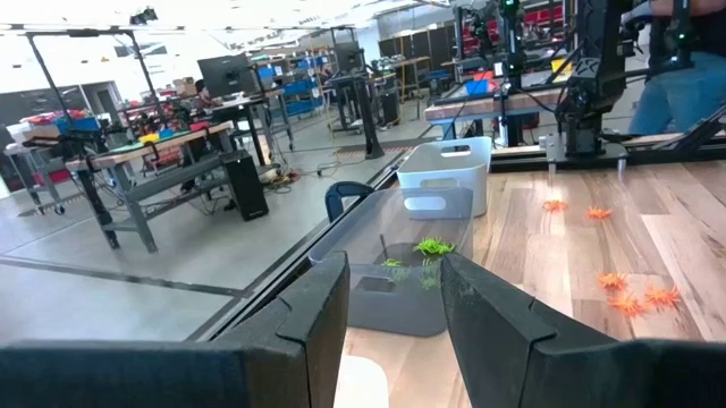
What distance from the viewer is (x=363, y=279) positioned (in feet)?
1.175

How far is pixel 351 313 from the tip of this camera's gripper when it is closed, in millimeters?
281

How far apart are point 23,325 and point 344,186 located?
299.7 centimetres

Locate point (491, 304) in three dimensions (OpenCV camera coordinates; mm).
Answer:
(25, 20, 74)

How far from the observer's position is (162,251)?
3248 millimetres

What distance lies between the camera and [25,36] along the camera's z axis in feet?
10.459

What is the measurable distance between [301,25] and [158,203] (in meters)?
3.200

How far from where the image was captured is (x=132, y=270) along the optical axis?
9.774 ft

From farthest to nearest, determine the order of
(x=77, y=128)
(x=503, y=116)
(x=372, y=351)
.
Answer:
(x=77, y=128) → (x=503, y=116) → (x=372, y=351)

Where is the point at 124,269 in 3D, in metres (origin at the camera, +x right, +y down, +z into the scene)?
(-2.009, 0.517, 3.033)

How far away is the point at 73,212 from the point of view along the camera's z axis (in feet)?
15.435

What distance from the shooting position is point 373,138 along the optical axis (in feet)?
16.142

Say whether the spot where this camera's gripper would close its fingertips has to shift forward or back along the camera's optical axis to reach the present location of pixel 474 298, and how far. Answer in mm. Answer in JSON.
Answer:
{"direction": "back", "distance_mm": 28}

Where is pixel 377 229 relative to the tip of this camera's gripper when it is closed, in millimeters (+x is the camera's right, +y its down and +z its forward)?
(7, 13, 419)

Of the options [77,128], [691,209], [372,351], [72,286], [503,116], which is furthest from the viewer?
[77,128]

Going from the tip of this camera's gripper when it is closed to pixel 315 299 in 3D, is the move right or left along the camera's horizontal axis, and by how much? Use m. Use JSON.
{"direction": "left", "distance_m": 0.020}

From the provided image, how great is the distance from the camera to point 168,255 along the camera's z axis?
3.145m

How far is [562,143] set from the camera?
739 millimetres

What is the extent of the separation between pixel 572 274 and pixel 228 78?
4747 millimetres

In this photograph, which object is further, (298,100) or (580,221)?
(298,100)

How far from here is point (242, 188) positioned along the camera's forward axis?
3514mm

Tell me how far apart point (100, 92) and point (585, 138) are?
5.011 meters

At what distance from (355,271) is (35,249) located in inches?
196.87

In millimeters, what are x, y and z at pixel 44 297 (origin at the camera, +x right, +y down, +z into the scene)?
(-2472, 697, 2803)

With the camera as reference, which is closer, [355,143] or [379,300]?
[379,300]

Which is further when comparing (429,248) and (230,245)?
(230,245)

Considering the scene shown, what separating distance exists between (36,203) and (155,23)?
2837 millimetres
